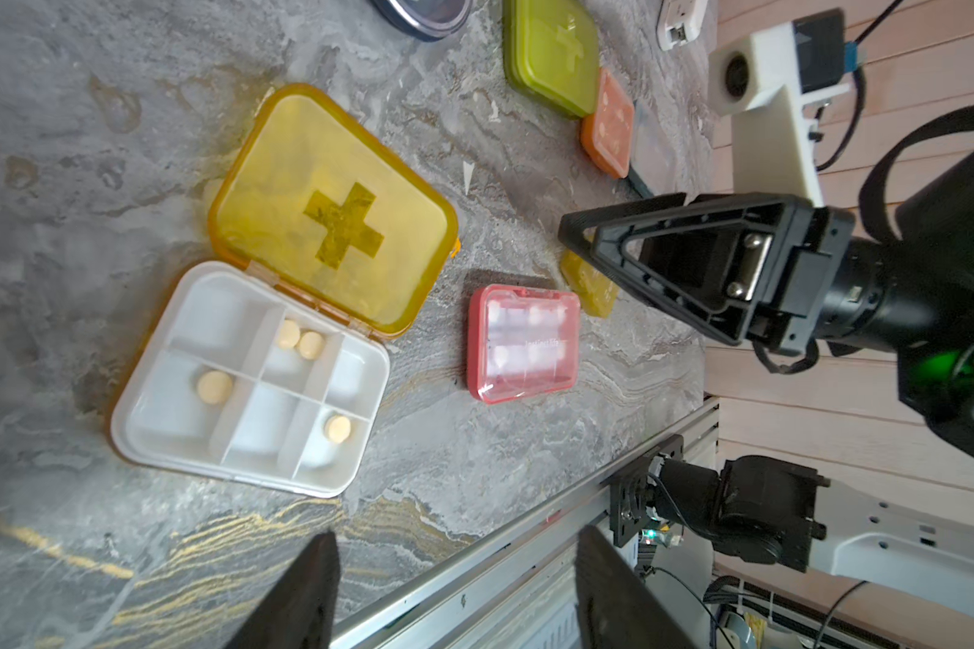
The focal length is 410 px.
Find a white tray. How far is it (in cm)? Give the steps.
Location: (256, 440)
Edge pixels: (147, 346), (362, 453)
Apparent size = √((362 - 147)² + (453 - 346)²) = 240 px
Physical size ≈ 9.1 cm
Depth = focal length · physical size / apparent size = 410 · 9.1 / 240 = 15.5 cm
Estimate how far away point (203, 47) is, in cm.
15.2
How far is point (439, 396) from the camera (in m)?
0.241
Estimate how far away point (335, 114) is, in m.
0.169
